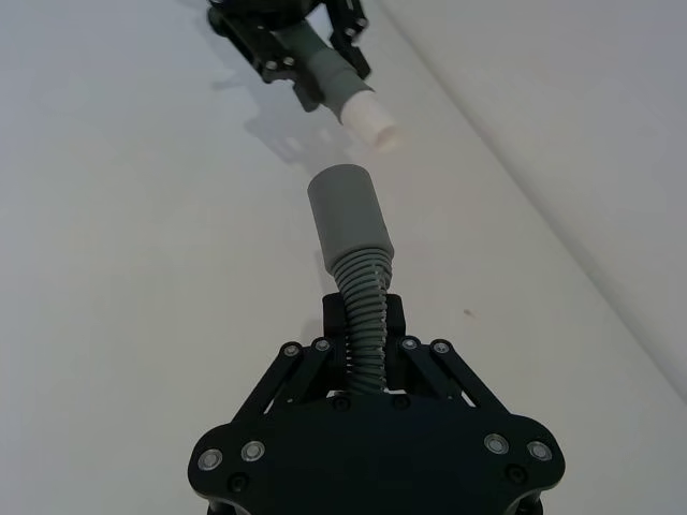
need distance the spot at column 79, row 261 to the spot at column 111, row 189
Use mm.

59 millimeters.

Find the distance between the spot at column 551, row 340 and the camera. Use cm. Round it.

31 centimeters.

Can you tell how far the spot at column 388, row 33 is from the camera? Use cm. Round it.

55 centimeters.

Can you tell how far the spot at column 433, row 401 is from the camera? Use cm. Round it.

11 centimeters.

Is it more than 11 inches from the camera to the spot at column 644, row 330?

Yes.

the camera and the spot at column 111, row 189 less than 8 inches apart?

No.

